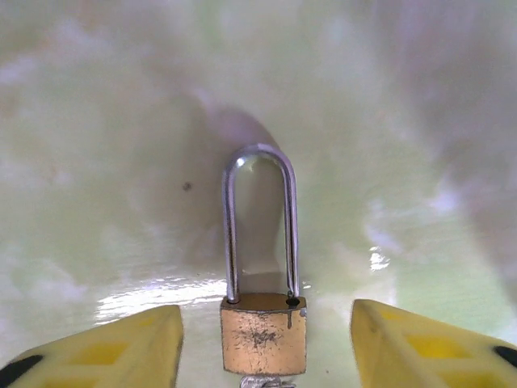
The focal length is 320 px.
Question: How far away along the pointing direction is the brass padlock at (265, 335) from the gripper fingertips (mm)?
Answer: roughly 6mm

